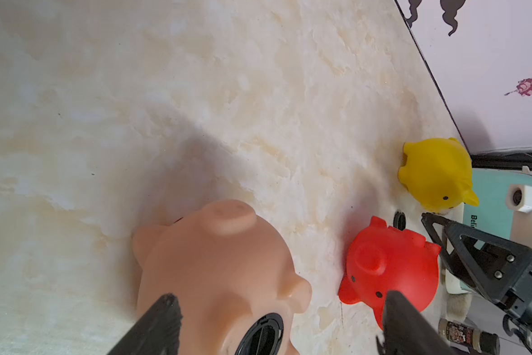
Is my hand nearer to the red piggy bank at (390, 256) or to the glossy peach-pink plastic piggy bank at (218, 258)? Reply in plain English. For the red piggy bank at (390, 256) versus the glossy peach-pink plastic piggy bank at (218, 258), the item nearer the tool tip is the glossy peach-pink plastic piggy bank.
